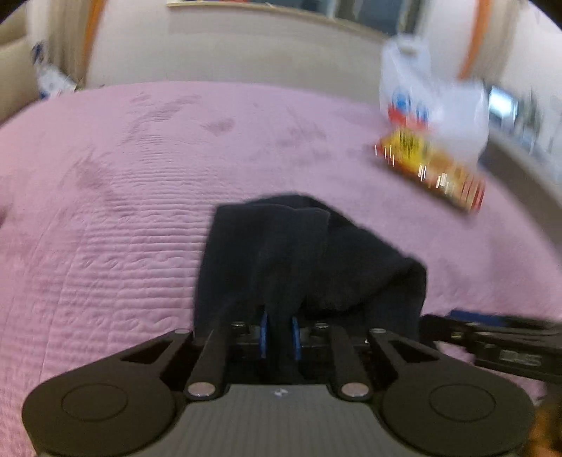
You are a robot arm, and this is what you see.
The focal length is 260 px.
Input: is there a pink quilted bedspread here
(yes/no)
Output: Yes.
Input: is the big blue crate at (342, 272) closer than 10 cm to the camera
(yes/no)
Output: I can't answer that: there isn't a big blue crate in the photo.
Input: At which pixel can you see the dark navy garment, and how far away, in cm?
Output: (302, 257), 14.3 cm
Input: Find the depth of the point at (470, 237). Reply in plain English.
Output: Relative to the camera, the point at (470, 237) sits at a depth of 33.2 cm.
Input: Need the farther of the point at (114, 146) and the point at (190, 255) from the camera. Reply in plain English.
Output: Of the point at (114, 146) and the point at (190, 255), the more distant from the viewpoint is the point at (114, 146).
